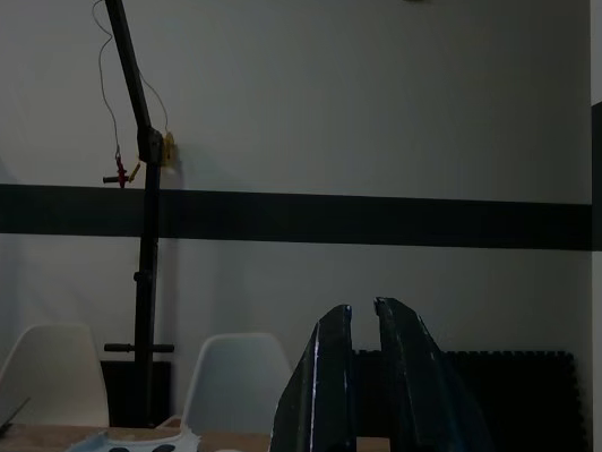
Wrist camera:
**between the point at (594, 74) and the point at (311, 394) which is further from camera**
The point at (594, 74), I'd say.

**Tell me how far into the scene the point at (461, 395) sits, measured from the camera.**
The depth is 0.076 m.

**I'd like the distance from the camera to the point at (593, 124).**
About 0.681 m.

**Let me know whether the point at (596, 293) is farther from the camera than 0.3 m. (Y/N)**
Y

**Looking at this photo, what's the depth of the point at (432, 391)?**
I'd say 0.075 m.

**How far is the point at (58, 438) from where the picture was taken?**
0.786 m.

